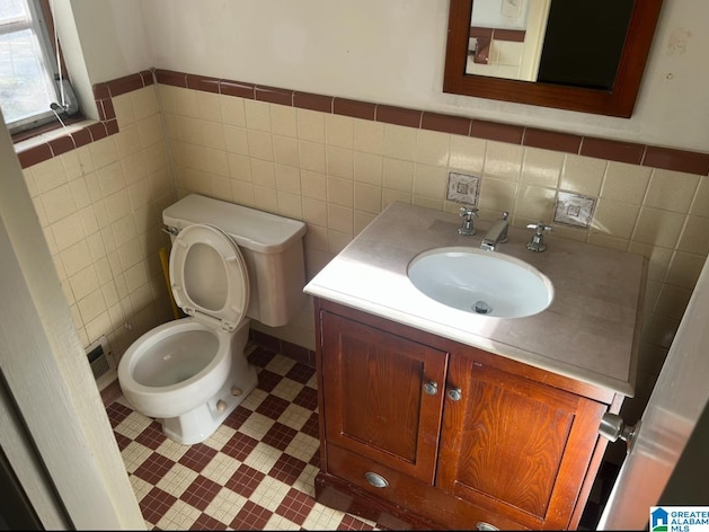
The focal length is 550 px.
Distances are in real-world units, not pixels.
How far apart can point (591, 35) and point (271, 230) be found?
1202mm

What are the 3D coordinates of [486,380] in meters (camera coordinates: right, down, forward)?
(0.32, 0.28, 1.34)

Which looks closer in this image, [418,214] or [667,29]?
[667,29]

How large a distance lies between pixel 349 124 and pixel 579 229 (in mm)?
796

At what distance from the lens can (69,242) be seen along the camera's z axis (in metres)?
1.91

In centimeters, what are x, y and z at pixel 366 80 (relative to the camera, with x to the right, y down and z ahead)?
(4, -59, 173)

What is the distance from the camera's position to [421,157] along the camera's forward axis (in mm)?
1754

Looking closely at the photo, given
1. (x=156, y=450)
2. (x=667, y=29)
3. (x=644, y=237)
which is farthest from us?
(x=156, y=450)

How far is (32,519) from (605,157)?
1.52 meters

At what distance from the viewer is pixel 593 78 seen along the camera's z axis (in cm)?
142

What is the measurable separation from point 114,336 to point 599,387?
181cm

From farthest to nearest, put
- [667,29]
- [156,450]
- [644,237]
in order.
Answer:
1. [156,450]
2. [644,237]
3. [667,29]

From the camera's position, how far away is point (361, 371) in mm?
1539

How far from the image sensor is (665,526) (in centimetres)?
51

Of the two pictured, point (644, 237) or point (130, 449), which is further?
point (130, 449)

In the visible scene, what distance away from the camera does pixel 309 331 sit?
237cm

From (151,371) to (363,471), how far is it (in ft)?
3.02

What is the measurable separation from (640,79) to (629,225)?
1.32ft

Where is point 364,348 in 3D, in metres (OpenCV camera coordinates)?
(0.03, 0.23, 1.49)

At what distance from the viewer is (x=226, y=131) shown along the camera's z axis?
2059 mm

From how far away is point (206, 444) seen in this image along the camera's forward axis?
2077 millimetres

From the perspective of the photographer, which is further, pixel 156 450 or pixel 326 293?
pixel 156 450

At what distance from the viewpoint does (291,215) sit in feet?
6.90
